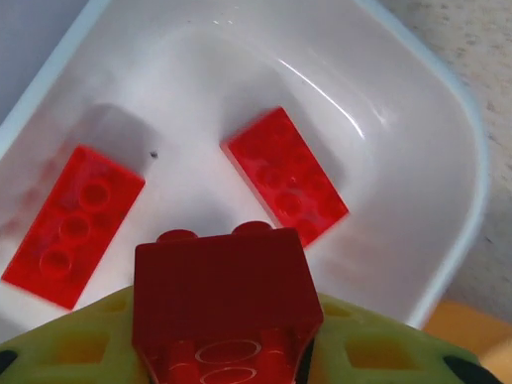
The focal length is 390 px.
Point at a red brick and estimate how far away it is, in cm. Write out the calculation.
Location: (223, 296)
Edge pixels: (133, 316), (323, 316)
Apparent size = 323 − 133 = 190 px
Physical size ≈ 3.1 cm
Depth = focal length × physical size / apparent size = 390 × 3.1 / 190 = 6.4 cm
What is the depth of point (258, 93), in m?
0.191
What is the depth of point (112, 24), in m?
0.136
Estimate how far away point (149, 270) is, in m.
0.069
